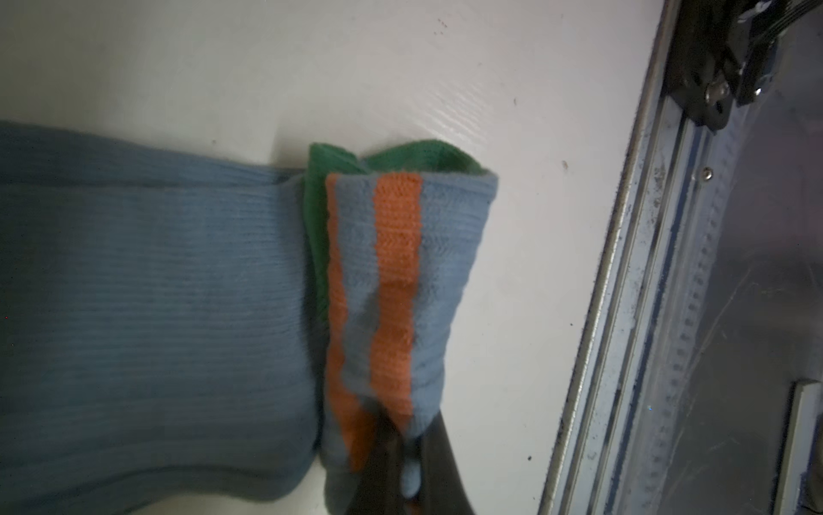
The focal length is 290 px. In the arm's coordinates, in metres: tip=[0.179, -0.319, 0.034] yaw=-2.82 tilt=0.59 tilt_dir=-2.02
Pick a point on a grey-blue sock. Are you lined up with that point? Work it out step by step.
Grey-blue sock: at (155, 311)
Spot straight below the gripper: (383, 389)
Gap right in the image ~ -0.067 m
Gap up in the image ~ 0.039 m
Image right, in the arm's axes = (cos(yaw), sin(yaw)) = (cos(-2.82), sin(-2.82)) = (-0.949, -0.316)
Image up, in the arm's axes = (-sin(yaw), cos(yaw)) = (0.316, -0.949)
Move = gap right * image right + gap up * image up = -0.067 * (-0.949, -0.316) + 0.039 * (0.316, -0.949) = (0.076, -0.016) m
Target = tip + move = (0.179, -0.319) + (0.076, -0.016) = (0.255, -0.335) m
Length of the move = sqrt(0.076**2 + (-0.016)**2) = 0.078 m
Lined up (within 0.02 m)? 0.078 >= 0.02, so no
